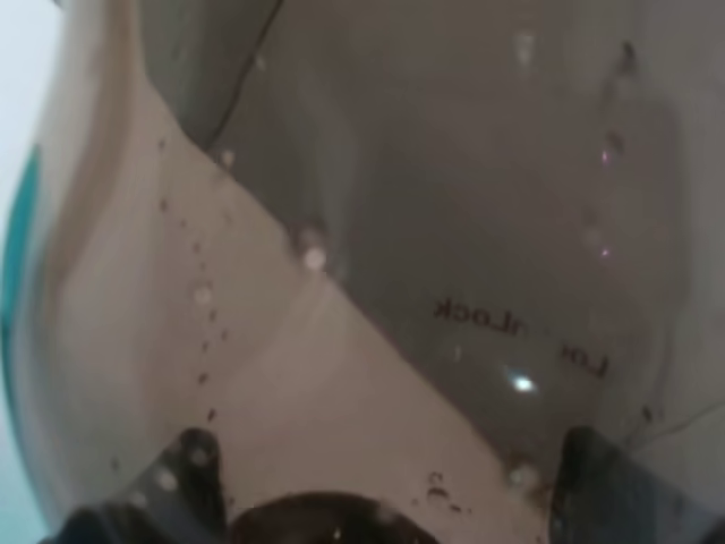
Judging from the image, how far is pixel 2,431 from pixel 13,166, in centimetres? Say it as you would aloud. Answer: Ten centimetres
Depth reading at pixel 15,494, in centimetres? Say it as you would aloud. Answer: Twenty-three centimetres
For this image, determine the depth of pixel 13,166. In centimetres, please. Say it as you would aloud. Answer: Twenty-seven centimetres
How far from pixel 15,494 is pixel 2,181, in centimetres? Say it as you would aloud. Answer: Eleven centimetres
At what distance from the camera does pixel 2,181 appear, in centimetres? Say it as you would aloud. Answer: Twenty-six centimetres
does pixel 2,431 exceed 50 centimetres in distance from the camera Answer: No
